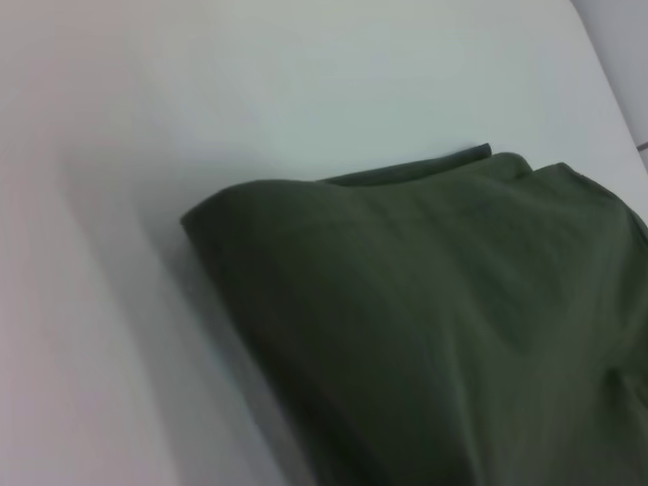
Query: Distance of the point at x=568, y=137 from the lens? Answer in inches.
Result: 20.4 inches
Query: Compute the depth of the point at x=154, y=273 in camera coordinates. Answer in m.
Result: 0.187 metres
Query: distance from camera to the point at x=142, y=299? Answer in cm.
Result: 18.1 centimetres
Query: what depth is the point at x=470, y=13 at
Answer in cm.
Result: 46.0 centimetres
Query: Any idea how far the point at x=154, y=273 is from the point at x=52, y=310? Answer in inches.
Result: 1.3 inches
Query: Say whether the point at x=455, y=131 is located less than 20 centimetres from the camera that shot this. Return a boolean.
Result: False
